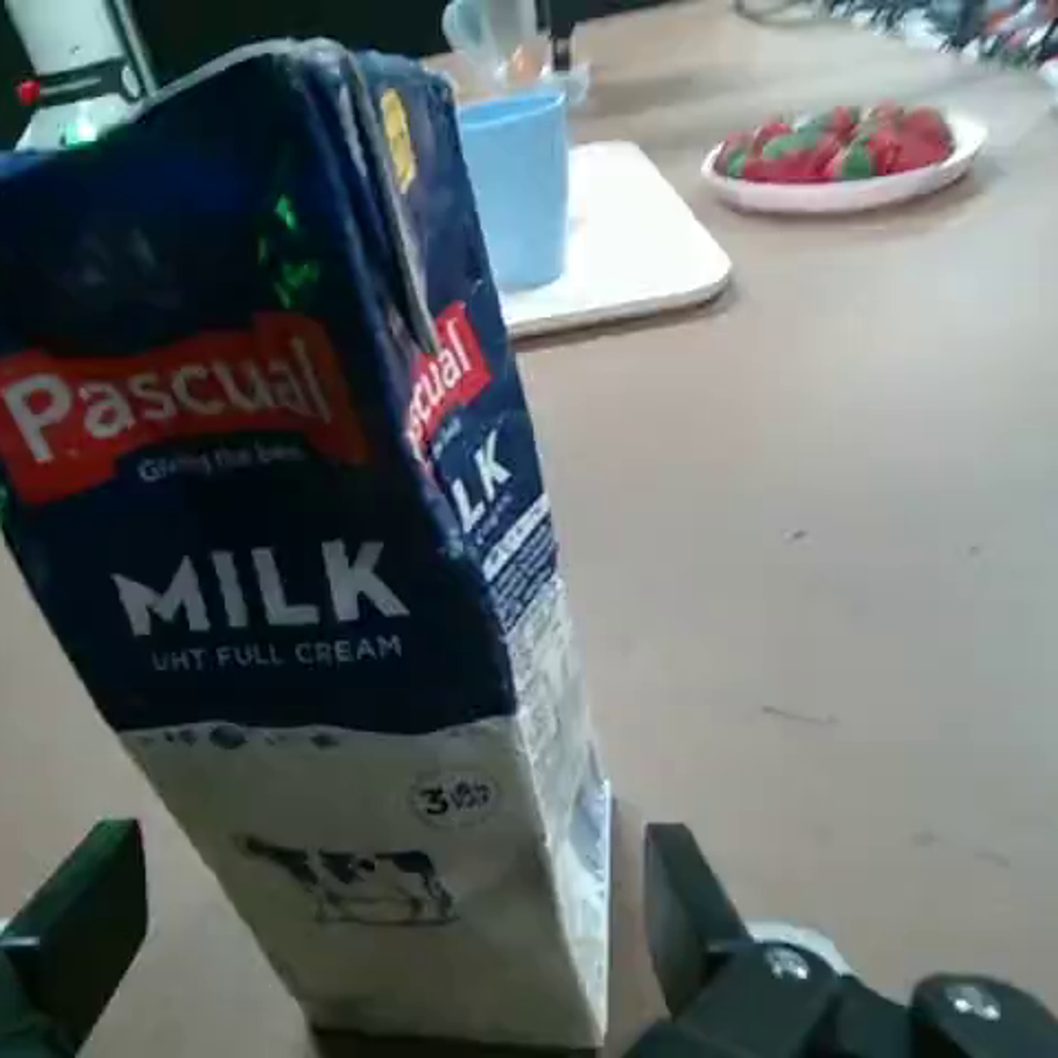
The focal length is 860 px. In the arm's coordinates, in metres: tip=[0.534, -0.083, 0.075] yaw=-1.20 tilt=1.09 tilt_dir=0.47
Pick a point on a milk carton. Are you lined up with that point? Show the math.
Milk carton: pixel (292, 510)
Going straight down, the gripper lands at: (401, 831)
Error right in the picture ≈ 0.002 m
Error up in the picture ≈ -0.001 m
Picture right, in the arm's axes = (cos(yaw), sin(yaw)) = (cos(-1.20), sin(-1.20)) = (0.362, -0.932)
Picture up, in the arm's axes = (-sin(yaw), cos(yaw)) = (0.932, 0.362)
Move = error right × picture right + error up × picture up = 0.002 × (0.362, -0.932) + (-0.001) × (0.932, 0.362) = (0.000, -0.002) m
Goal = tip + move = (0.534, -0.083) + (0.000, -0.002) = (0.534, -0.085) m
Length of the move = √(0.000² + (-0.002)²) = 0.002 m
Lined up (within 0.02 m)? 0.002 < 0.02, so yes
